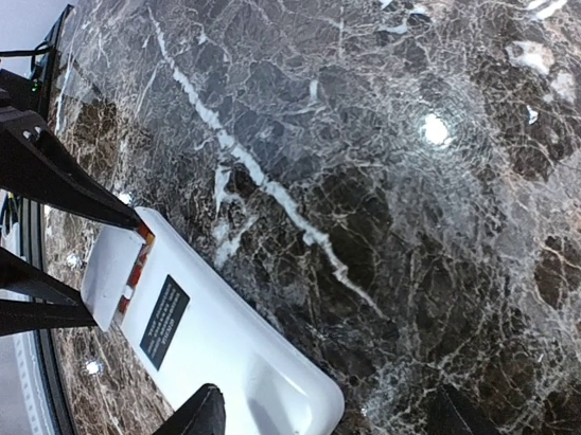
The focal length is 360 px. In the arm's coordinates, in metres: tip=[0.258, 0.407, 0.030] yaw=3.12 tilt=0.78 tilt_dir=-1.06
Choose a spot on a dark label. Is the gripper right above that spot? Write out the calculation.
Dark label: pixel (173, 300)
Going straight down, the gripper lands at: (331, 403)
Gap right in the image ≈ -0.067 m
Gap up in the image ≈ 0.029 m
Image right, in the arm's axes = (cos(yaw), sin(yaw)) = (cos(3.12), sin(3.12)) = (-1.000, 0.022)
Image up, in the arm's axes = (-sin(yaw), cos(yaw)) = (-0.022, -1.000)
Move = gap right × image right + gap up × image up = -0.067 × (-1.000, 0.022) + 0.029 × (-0.022, -1.000) = (0.066, -0.030) m
New position = tip + move = (0.258, 0.407) + (0.066, -0.030) = (0.324, 0.377) m
Distance to move = √(0.066² + (-0.030)²) = 0.072 m
Lined up (within 0.02 m)? 0.072 ≥ 0.02, so no
